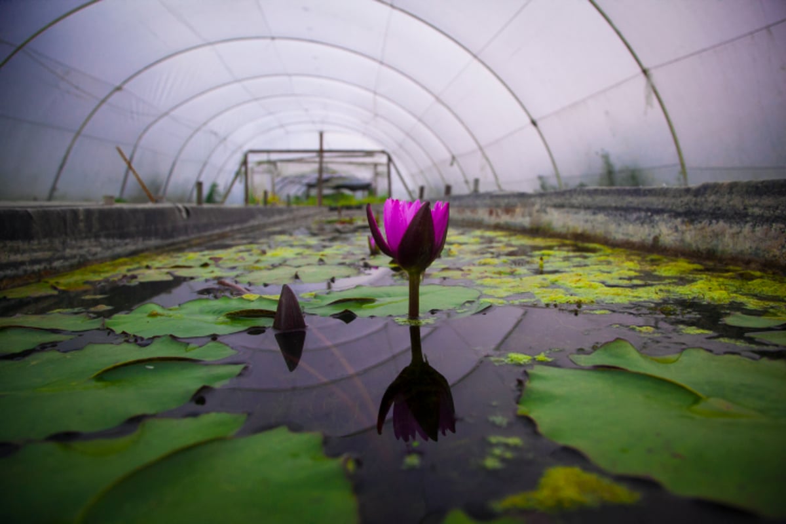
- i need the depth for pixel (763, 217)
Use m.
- Maybe 0.681 meters.
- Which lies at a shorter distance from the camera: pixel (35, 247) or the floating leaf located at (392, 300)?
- The floating leaf located at (392, 300) is closer.
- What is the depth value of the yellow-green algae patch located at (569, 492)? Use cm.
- About 33.8 centimeters.
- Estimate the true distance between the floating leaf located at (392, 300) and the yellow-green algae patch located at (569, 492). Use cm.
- My estimate is 29.8 centimeters.
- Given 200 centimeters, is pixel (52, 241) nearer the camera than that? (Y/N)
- Y
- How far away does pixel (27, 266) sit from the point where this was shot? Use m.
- That's 0.739 meters.
